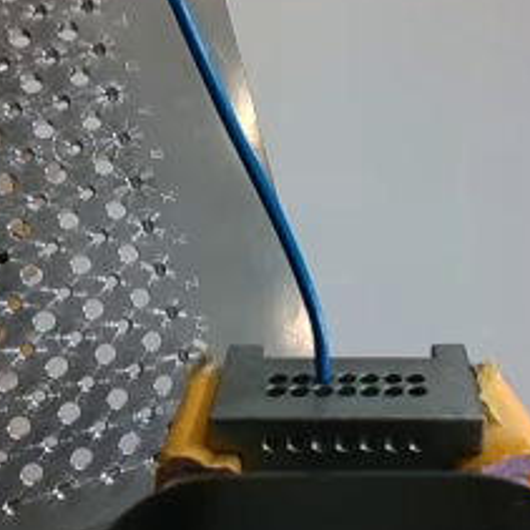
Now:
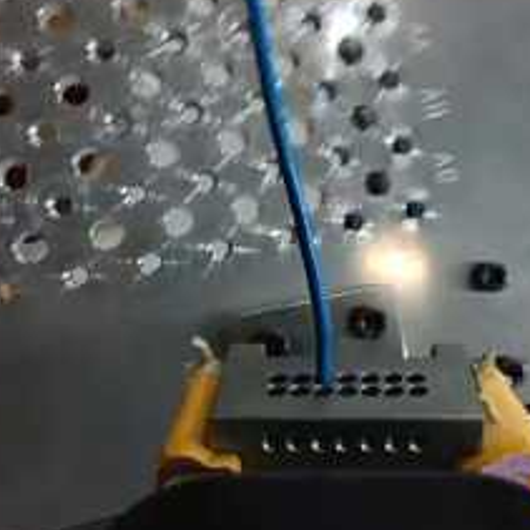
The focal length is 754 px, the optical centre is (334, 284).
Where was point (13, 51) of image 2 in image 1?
out of view
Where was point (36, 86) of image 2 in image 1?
out of view
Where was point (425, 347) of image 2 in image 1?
out of view
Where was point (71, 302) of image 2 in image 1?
out of view
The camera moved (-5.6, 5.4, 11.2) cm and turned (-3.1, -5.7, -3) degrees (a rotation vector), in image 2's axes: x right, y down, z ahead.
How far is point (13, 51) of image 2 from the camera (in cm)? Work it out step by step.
Match in image 1: out of view, so can't triangulate
Estimated depth ≈ 20.4 cm
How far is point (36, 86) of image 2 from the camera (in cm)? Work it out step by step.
Match in image 1: out of view, so can't triangulate
Estimated depth ≈ 20.6 cm
